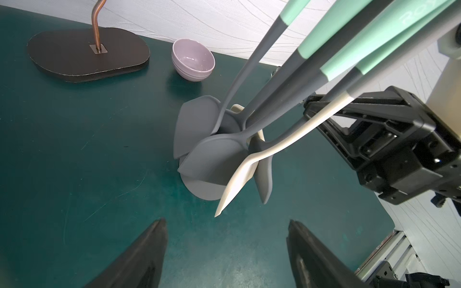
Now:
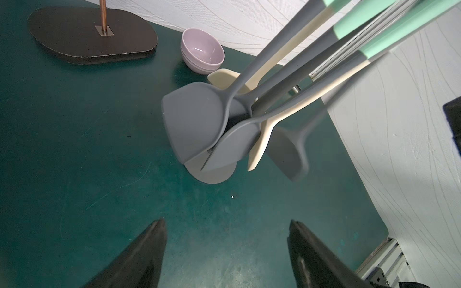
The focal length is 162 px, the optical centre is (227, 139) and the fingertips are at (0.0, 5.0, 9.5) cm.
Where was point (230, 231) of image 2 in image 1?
[229, 232]
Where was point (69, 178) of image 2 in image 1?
[70, 190]
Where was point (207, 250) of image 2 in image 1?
[206, 252]
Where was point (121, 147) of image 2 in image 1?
[119, 157]
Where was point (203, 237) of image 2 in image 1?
[202, 240]
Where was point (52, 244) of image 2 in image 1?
[55, 253]
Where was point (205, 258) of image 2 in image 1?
[205, 260]
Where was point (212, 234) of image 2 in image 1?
[210, 235]
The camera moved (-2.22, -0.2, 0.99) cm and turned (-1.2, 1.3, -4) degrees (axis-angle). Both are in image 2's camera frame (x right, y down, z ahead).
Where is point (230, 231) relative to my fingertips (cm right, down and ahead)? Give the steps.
Same point in image 1: (229, 232)
Lens distortion: small
With the camera's turn undone = (229, 232) rotated by (1.2, -1.3, 4) degrees = (219, 227)
Disparity in x = 219 − 230 = -11 px
Pixels from centre = 219 − 227 = -8 px
Depth = (focal length × move right − pixels from centre × move ahead) ÷ disparity = (162 × (-2.22) − (-8) × 0.99) ÷ (-11) = (-359.64 − (-7.92)) ÷ (-11) = -351.72 ÷ (-11) = 32.0 cm
Right of the camera ≈ 0.6 cm
Down from the camera ≈ 17.1 cm
From the fingertips = (right, down, depth) − fingertips = (0.6, 17.1, 32.0) − (0.0, 5.0, 9.5) = (0.6, 12.1, 22.5) cm
Between the fingers? no
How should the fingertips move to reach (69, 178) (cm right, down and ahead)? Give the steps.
Same point in image 1: (70, 190)
Lens distortion: small
With the camera's turn undone = (70, 190) rotated by (1.2, -1.3, 4) degrees = (61, 176)
Disparity in x = 61 − 69 = -8 px, too small to triangulate
Depth by eye ≈ 23.5 cm
Right of the camera ≈ -23.1 cm
Down from the camera ≈ 5.4 cm
From the fingertips = (right, down, depth) − fingertips = (-23.1, 5.4, 23.5) − (0.0, 5.0, 9.5) = (-23.1, 0.4, 14.0) cm
Between the fingers? no
